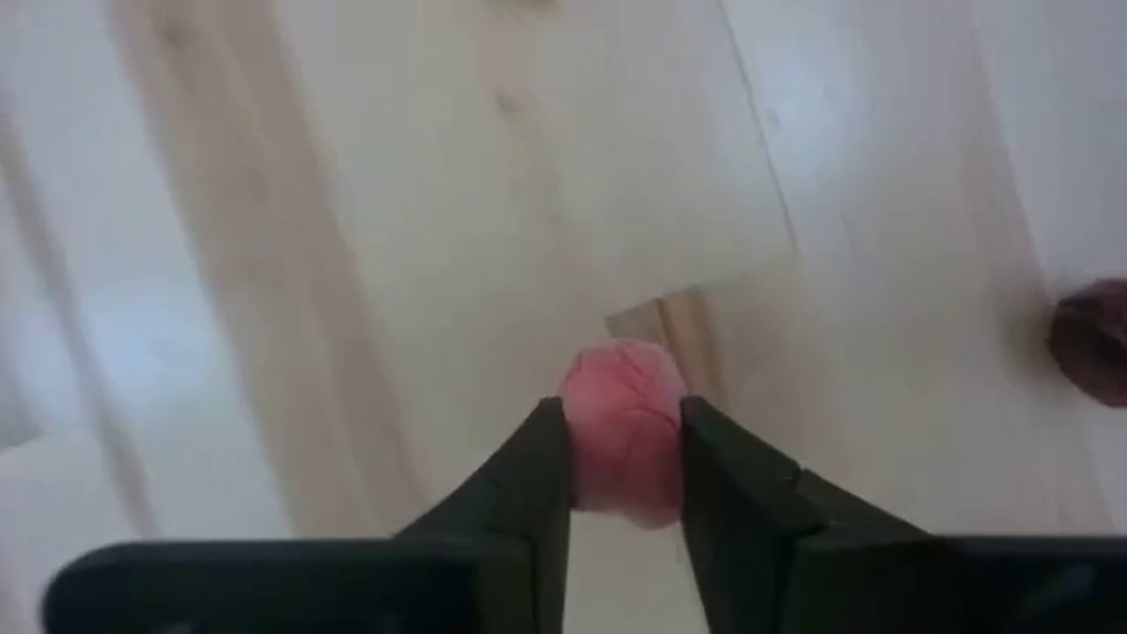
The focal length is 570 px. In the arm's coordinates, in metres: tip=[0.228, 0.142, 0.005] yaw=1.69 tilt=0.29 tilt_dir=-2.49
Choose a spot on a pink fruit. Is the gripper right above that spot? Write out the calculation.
Pink fruit: pixel (624, 432)
Where the gripper would land: (620, 417)
Gap right in the picture ≈ 0.001 m
Gap up in the picture ≈ 0.002 m
Picture right, in the arm's axes = (cos(yaw), sin(yaw)) = (cos(1.69), sin(1.69)) = (-0.119, 0.993)
Picture up, in the arm's axes = (-sin(yaw), cos(yaw)) = (-0.993, -0.119)
Move = gap right × picture right + gap up × picture up = 0.001 × (-0.119, 0.993) + 0.002 × (-0.993, -0.119) = (-0.002, 0.001) m
Goal = tip + move = (0.228, 0.142) + (-0.002, 0.001) = (0.226, 0.143) m
Length of the move = √((-0.002)² + 0.001²) = 0.002 m
Lined up (within 0.02 m)? 0.002 < 0.02, so yes
